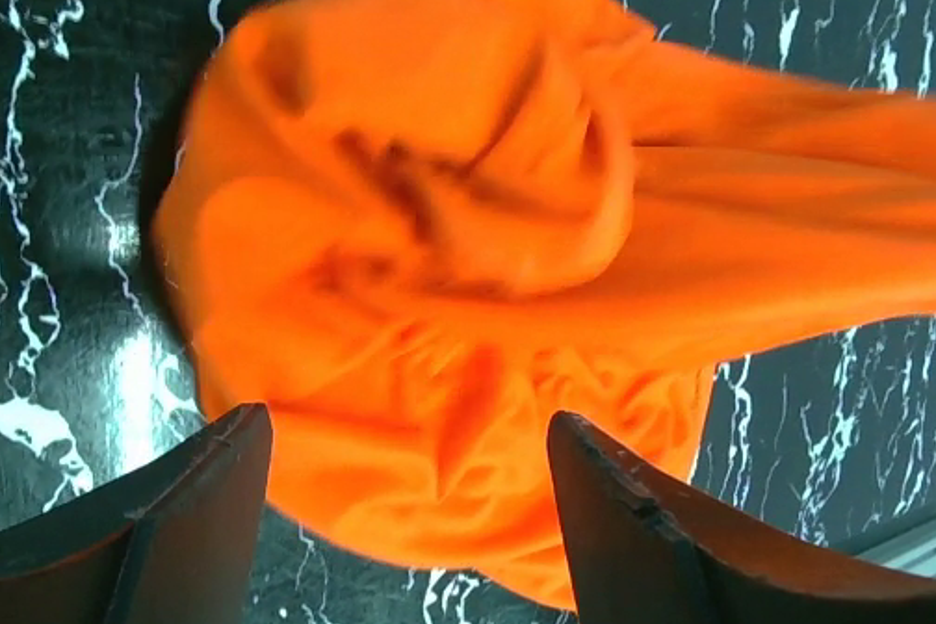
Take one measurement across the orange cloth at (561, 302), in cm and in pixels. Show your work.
Actual size ≈ 24.9 cm
Opposite edges: (458, 565), (663, 43)
Apparent size = √((663 − 458)² + (565 − 43)²) = 561 px
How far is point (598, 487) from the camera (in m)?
0.113
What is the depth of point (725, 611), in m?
0.067
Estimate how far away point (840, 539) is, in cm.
57.1
